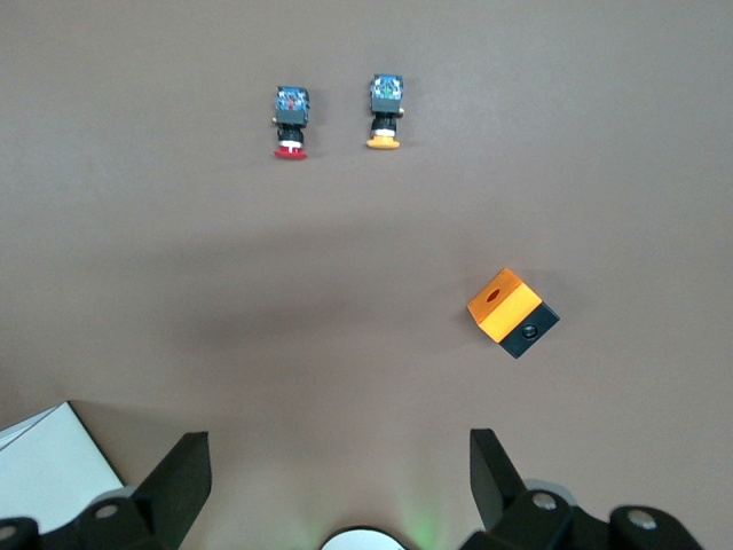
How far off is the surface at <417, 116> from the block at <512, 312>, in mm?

258 millimetres

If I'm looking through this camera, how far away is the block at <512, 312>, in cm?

51.2 centimetres

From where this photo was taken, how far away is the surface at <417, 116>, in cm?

53.0 centimetres

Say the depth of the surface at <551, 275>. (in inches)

22.7 inches

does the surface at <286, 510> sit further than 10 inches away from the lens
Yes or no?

Yes

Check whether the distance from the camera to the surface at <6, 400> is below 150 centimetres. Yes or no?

Yes

